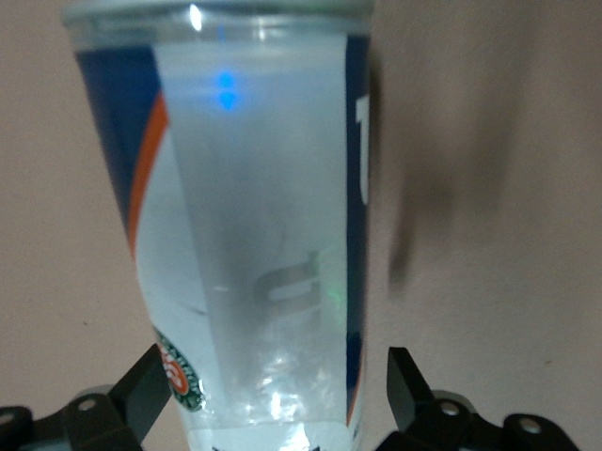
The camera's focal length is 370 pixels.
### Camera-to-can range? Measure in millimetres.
Roughly 74 millimetres.

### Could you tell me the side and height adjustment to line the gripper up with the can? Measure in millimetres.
4 millimetres to the left and 94 millimetres up.

